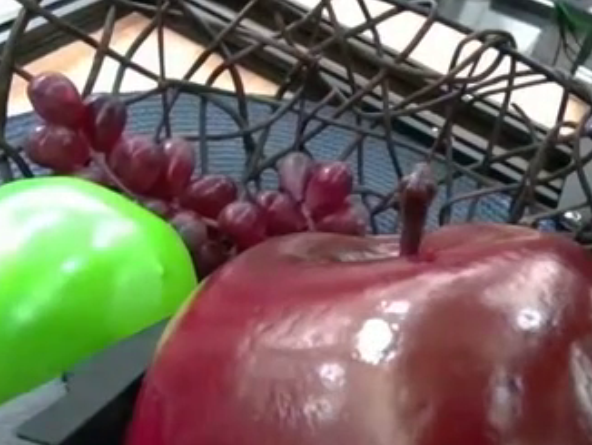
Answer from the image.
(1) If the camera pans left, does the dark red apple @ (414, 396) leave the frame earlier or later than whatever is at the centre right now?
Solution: earlier
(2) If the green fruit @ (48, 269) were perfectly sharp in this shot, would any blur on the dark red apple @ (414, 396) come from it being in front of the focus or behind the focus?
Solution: in front of the focus
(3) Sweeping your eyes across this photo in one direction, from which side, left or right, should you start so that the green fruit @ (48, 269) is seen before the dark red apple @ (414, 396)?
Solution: left
